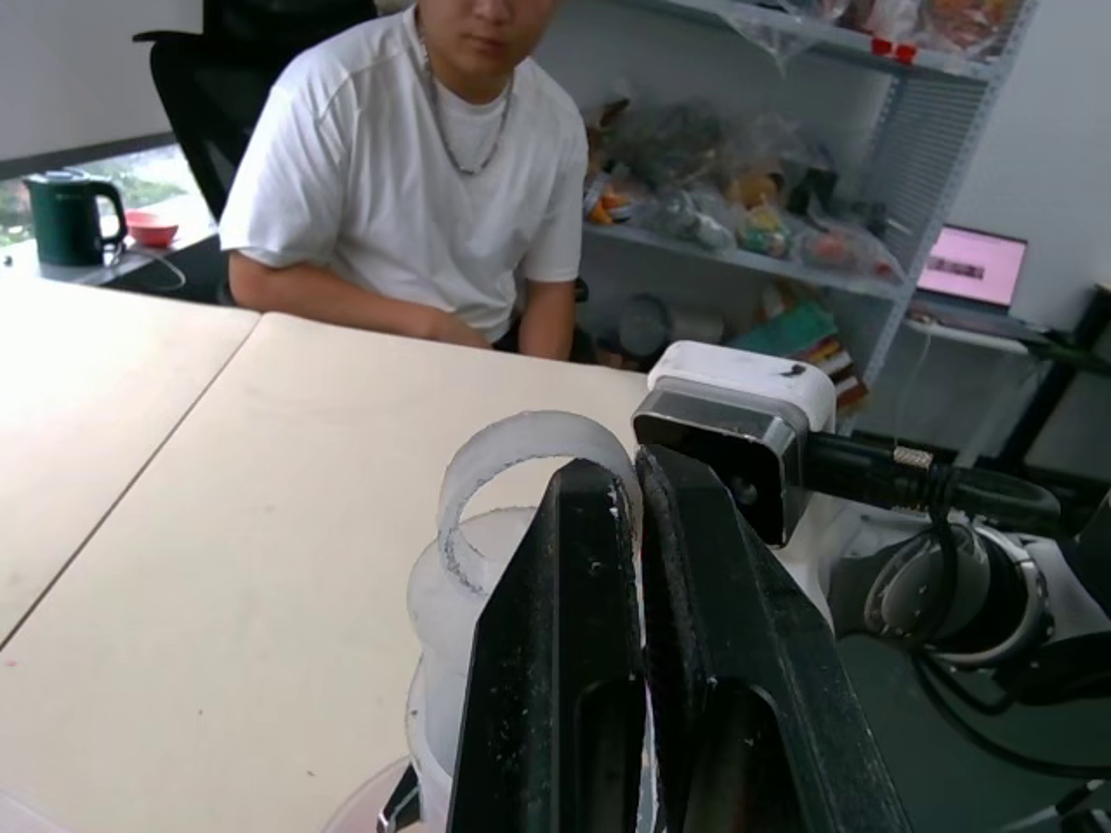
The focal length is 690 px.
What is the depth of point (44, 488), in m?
0.385
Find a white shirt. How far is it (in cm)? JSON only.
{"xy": [349, 186], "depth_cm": 86.6}
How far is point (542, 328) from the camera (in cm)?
113.4
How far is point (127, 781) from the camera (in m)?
0.264
